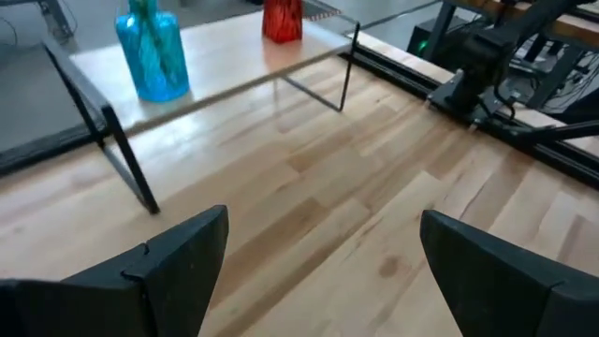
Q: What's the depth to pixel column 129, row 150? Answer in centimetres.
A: 33.4 centimetres
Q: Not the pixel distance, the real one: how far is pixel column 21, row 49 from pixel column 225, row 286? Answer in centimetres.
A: 285.9 centimetres
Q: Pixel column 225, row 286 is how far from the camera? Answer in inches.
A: 14.4 inches
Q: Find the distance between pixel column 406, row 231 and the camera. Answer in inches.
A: 17.4 inches
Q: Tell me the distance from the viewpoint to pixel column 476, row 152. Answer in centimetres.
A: 58.4 centimetres
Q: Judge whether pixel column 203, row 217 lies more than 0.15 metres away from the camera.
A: no
